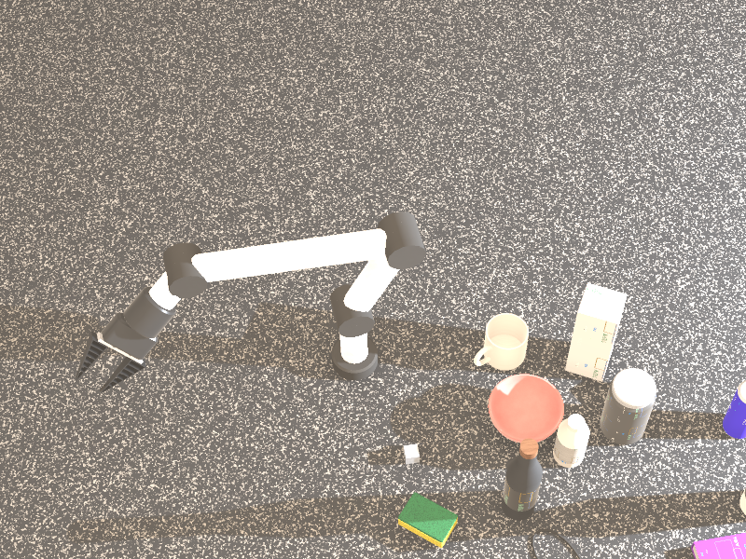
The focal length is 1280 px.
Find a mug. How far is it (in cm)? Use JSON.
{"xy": [504, 342], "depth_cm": 245.9}
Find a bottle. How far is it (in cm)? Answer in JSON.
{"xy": [522, 482], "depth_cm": 213.8}
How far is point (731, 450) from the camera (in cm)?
232.8
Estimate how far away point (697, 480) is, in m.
2.297
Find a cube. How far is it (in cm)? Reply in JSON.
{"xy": [411, 454], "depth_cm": 230.7}
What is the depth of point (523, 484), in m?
2.140
